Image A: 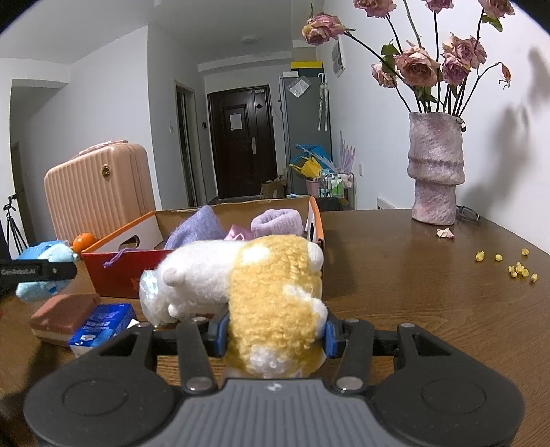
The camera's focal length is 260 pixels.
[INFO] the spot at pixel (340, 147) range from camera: 2.32m
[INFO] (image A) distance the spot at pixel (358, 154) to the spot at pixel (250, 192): 3.28m
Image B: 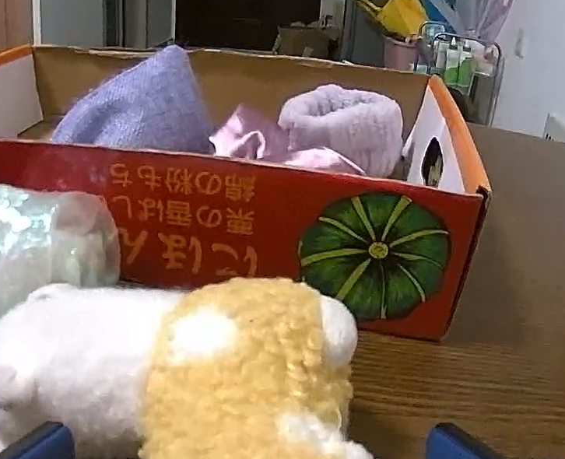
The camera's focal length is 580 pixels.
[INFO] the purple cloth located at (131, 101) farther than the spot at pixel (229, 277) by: 0.05m
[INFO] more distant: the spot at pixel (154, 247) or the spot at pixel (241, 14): the spot at pixel (241, 14)
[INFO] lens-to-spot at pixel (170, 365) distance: 0.13m
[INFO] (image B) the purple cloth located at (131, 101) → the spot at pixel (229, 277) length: 0.12m
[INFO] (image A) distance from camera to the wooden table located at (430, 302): 0.24m
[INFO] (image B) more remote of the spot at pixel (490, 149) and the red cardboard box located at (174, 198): the spot at pixel (490, 149)
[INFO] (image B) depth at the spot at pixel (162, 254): 0.24m
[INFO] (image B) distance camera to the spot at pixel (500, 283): 0.29m
